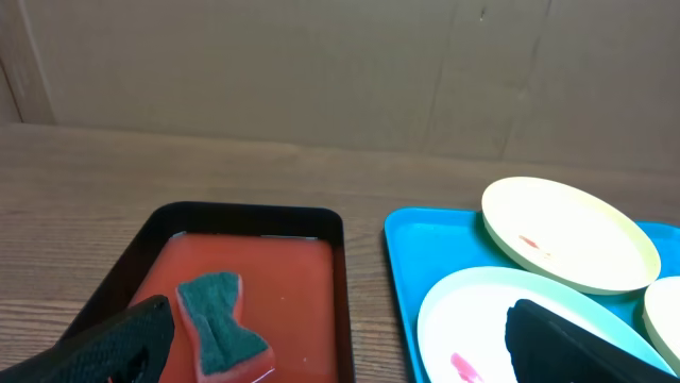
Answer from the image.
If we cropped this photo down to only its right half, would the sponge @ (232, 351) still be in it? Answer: no
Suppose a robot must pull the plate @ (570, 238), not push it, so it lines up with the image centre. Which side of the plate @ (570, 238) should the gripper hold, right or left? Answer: left
